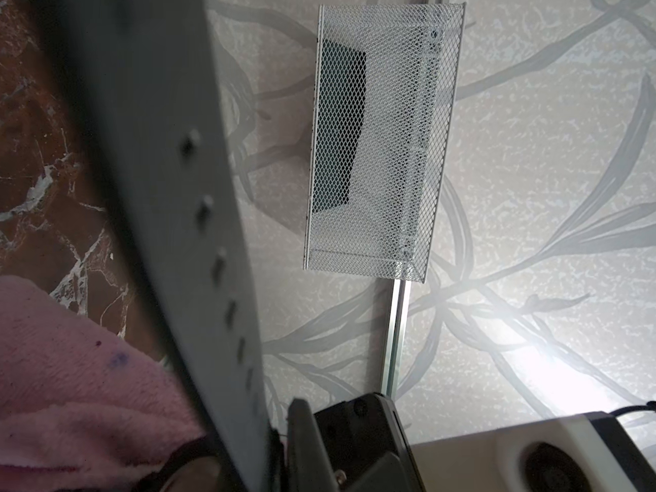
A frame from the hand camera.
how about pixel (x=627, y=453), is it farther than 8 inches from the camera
no
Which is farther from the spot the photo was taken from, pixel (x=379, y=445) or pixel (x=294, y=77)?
Of pixel (x=379, y=445) and pixel (x=294, y=77), the one sitting further away is pixel (x=294, y=77).
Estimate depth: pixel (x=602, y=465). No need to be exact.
Measured from the camera, pixel (x=602, y=465) is 5 inches away.
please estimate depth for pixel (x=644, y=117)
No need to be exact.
Seen from the camera, pixel (x=644, y=117) lies at a depth of 23 inches.
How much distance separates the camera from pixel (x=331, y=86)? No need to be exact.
Pixel (x=331, y=86) sits 18 inches from the camera.
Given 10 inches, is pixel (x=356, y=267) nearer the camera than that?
no
